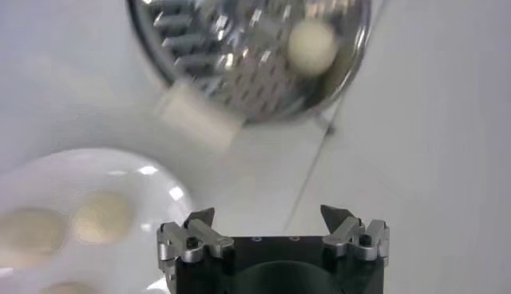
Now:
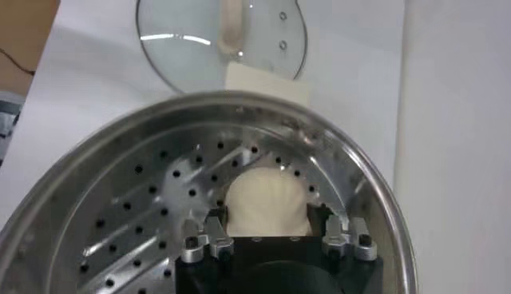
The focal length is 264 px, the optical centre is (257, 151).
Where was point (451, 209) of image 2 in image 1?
[383, 106]
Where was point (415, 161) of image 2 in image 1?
[373, 62]
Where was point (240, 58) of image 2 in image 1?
out of view
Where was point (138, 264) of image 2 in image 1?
out of view
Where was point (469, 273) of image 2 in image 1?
[377, 153]
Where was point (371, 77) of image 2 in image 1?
out of view
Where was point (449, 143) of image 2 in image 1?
[398, 61]
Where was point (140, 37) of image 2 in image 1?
out of view
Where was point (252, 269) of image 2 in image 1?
on the gripper
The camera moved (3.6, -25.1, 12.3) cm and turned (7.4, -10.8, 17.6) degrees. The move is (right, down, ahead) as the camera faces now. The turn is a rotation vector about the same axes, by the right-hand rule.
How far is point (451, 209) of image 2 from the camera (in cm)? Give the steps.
Same point in image 1: (383, 106)
Lens distortion: small
Corrected for the turn = (383, 106) rotated by (-7.4, 10.8, -17.6) degrees = (429, 90)
Shift in y = 90 - 209 = -119 px
Pixels from centre = 90 - 151 = -61 px
Depth = (focal length · move down - pixels from centre · move ahead) / shift = (264 · (-25.1) - (-61) · 12.3) / (-119) = (-6626.4 - (-750.3)) / (-119) = -5876.1 / (-119) = 49.4 cm
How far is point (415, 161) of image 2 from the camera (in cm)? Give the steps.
Same point in image 1: (373, 62)
Lens distortion: small
Corrected for the turn = (373, 62) rotated by (-7.4, 10.8, -17.6) degrees = (400, 52)
Shift in y = 52 - 161 = -109 px
Pixels from centre = 52 - 151 = -99 px
Depth = (focal length · move down - pixels from centre · move ahead) / shift = (264 · (-25.1) - (-99) · 12.3) / (-109) = (-6626.4 - (-1217.7)) / (-109) = -5408.7 / (-109) = 49.6 cm
